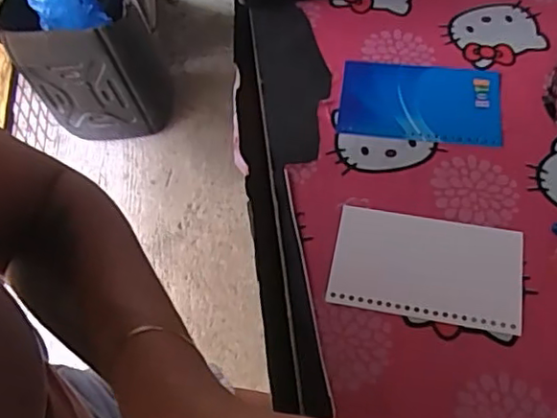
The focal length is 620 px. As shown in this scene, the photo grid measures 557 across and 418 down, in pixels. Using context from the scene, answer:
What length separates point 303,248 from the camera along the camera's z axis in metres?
0.44

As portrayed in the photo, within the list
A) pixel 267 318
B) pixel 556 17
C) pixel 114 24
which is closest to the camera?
pixel 267 318

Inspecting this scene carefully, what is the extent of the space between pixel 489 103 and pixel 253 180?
0.20m

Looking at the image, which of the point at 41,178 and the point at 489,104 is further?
the point at 489,104

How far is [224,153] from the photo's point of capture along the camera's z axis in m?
1.65

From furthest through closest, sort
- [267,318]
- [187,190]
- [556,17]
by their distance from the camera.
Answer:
[187,190] > [556,17] > [267,318]

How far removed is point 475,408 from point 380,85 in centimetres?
27.6

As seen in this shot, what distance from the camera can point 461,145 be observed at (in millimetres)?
485

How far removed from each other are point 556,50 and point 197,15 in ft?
5.22

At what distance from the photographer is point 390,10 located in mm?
584

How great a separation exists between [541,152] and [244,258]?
1.03m

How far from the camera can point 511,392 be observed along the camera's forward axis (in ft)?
1.24

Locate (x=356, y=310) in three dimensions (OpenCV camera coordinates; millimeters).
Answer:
(53, 69, 415)

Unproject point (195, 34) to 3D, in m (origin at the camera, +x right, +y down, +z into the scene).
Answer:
(-0.254, -0.529, 1.907)

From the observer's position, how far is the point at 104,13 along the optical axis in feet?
4.79

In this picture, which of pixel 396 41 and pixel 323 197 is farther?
pixel 396 41

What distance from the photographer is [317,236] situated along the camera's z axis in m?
0.45

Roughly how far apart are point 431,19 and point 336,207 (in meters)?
0.22

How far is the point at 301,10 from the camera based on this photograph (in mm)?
578

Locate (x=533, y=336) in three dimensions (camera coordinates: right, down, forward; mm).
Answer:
(168, 84, 398)

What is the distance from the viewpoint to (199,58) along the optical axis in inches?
72.16

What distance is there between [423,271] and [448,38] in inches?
9.42

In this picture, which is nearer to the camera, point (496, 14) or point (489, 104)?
point (489, 104)
